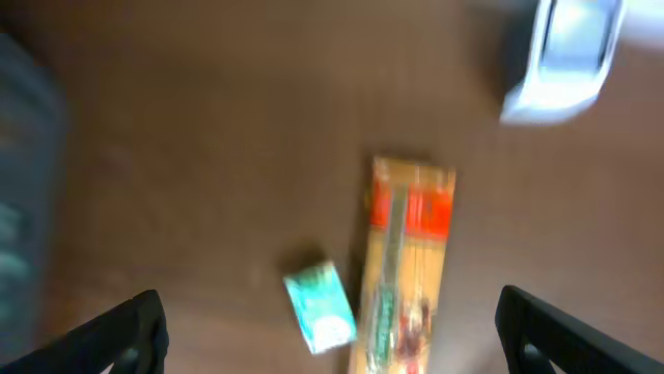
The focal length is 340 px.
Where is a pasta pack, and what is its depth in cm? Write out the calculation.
Location: (407, 265)
Opposite edges: (365, 264), (441, 274)
Size in the image = √((441 - 365)² + (274 - 264)²) = 77 px
Physical size ≈ 8.0 cm
Distance from the camera = focal length · physical size / size in the image = 340 · 8.0 / 77 = 35.3 cm
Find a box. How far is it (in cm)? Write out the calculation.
Location: (322, 304)
Opposite edges: (296, 317), (346, 299)
Size in the image = √((346 - 296)² + (317 - 299)²) = 53 px
Physical size ≈ 5.3 cm
Distance from the camera = focal length · physical size / size in the image = 340 · 5.3 / 53 = 34.0 cm
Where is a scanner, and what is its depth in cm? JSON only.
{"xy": [565, 52], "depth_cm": 33.1}
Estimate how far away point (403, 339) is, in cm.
32.4
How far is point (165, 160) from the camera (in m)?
0.351
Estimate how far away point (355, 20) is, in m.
0.381
